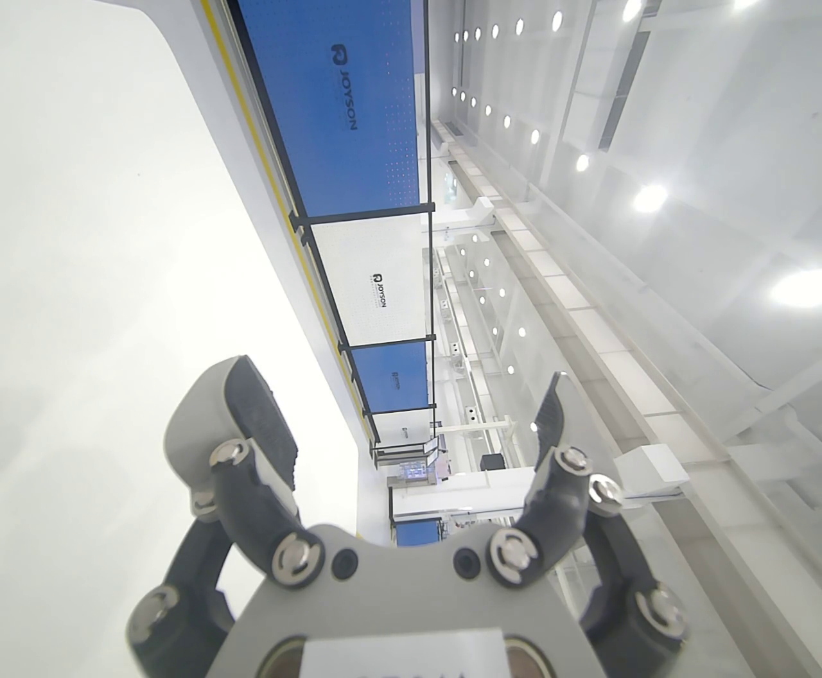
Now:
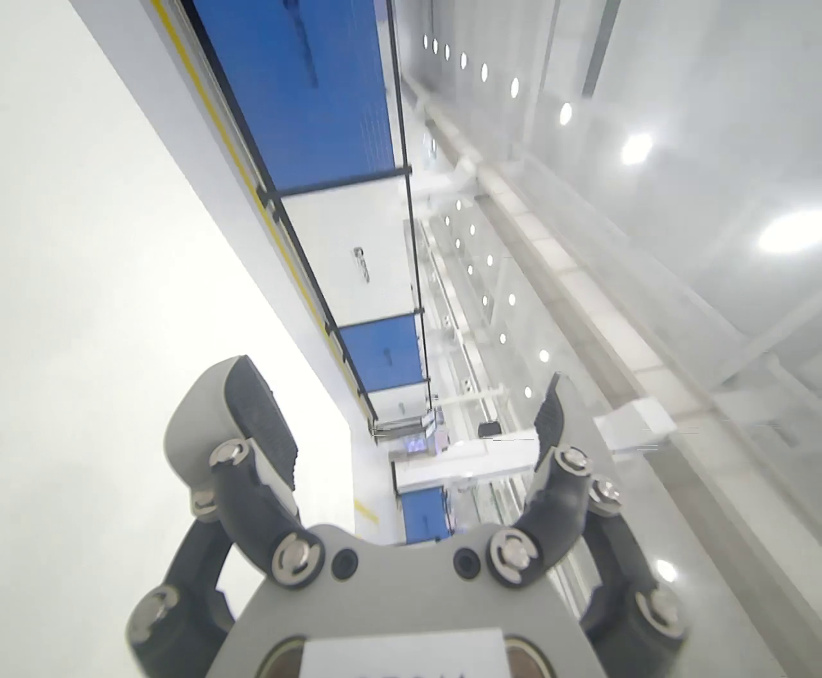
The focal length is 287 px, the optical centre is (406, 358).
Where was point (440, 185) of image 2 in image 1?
[459, 219]
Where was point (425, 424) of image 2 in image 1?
[427, 451]
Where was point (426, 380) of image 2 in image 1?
[432, 406]
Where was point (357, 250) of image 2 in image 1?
[376, 276]
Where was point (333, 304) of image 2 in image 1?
[348, 324]
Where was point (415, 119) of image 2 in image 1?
[439, 159]
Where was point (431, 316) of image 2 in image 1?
[441, 343]
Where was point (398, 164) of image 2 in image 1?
[422, 201]
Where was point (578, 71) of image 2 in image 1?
[596, 125]
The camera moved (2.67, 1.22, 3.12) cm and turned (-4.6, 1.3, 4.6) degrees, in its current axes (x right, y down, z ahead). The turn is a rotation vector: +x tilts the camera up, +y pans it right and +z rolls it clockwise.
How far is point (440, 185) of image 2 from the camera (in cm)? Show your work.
Same point in image 1: (459, 219)
Lens distortion: small
With the camera's turn undone = (459, 219) rotated by (4.6, -1.3, -4.6) degrees = (442, 186)
Parallax in x = 442 - 440 = 2 px, too small to triangulate
Depth by eye ~ 723.8 cm
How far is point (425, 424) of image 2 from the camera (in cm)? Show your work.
Same point in image 1: (427, 451)
Lens distortion: small
With the camera's turn undone = (427, 451) rotated by (4.6, -1.3, -4.6) degrees = (426, 424)
Parallax in x = 426 - 425 = 1 px, too small to triangulate
Depth by eye ~ 425.9 cm
